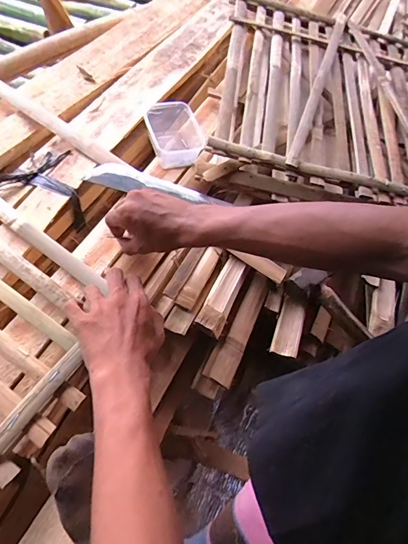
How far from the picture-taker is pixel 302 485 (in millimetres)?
285

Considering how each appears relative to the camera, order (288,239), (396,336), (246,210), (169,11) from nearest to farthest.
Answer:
(396,336) → (288,239) → (246,210) → (169,11)

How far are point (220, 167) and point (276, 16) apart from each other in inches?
17.17

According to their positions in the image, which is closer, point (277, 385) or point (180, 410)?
point (277, 385)

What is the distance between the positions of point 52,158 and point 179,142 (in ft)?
0.668

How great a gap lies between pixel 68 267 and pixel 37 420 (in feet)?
0.607

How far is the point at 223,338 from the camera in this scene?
0.513m

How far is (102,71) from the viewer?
0.711 metres

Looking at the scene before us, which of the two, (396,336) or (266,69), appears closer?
(396,336)

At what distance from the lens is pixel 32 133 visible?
59.8 centimetres

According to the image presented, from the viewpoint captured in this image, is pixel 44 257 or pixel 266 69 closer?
pixel 44 257

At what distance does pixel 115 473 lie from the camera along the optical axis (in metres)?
0.291

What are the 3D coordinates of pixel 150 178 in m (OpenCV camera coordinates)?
(-0.082, -0.144, 0.581)

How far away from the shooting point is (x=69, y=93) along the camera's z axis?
0.659 m

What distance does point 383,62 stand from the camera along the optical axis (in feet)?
2.526

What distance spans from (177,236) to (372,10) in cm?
96.1

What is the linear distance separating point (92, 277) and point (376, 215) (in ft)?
1.117

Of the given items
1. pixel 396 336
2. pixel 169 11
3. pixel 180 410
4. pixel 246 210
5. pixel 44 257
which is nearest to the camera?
pixel 396 336

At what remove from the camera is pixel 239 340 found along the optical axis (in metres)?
0.513

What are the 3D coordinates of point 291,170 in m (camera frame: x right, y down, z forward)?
(0.135, -0.157, 0.578)

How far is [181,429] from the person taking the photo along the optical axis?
0.546 metres

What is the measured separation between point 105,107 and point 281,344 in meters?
0.504

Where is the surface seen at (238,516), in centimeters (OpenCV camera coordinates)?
(3.0, 21.2, 33.0)
